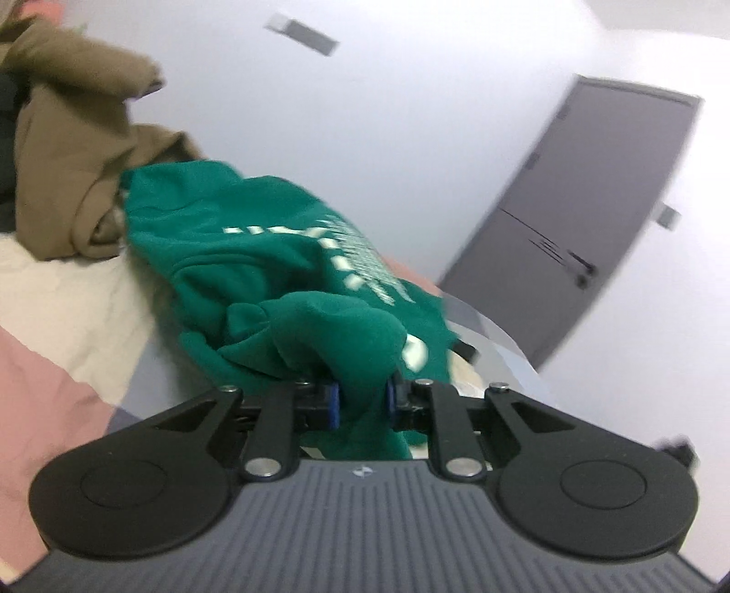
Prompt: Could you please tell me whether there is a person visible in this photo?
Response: No, there is no person visible in the photo.

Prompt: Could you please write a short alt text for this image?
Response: A black gripper reaches toward a crumpled green garment on a bed-like surface, with a white wall and a grey door behind it.

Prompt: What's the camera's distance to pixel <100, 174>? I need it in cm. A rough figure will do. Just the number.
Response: 27

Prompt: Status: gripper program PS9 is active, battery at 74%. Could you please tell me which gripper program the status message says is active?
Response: The active gripper program is PS9.

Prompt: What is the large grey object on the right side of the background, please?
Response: A closed door

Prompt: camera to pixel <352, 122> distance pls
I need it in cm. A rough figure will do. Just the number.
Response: 147

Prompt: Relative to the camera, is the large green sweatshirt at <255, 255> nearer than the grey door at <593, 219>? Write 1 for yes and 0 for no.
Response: 1

